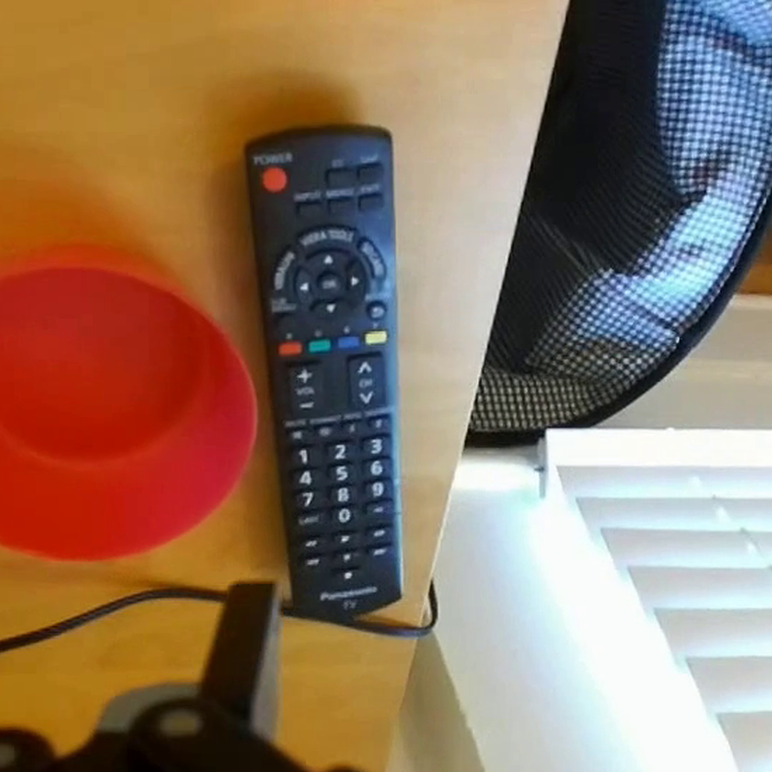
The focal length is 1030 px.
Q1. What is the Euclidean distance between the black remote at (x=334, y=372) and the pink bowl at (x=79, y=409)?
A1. 10.1 cm.

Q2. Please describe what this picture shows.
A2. The picture shows a wooden surface holding several items, with a dark mesh container and bright white blinds beside it.

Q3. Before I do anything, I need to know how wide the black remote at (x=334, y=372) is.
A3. 4.8 cm.

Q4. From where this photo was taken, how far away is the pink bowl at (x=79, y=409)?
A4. 40.0 cm.

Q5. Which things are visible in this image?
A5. Remote control, red bowl, black cable, wooden surface, mesh container, white blinds, part of a gripper

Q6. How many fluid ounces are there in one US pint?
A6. 16 US fluid ounces

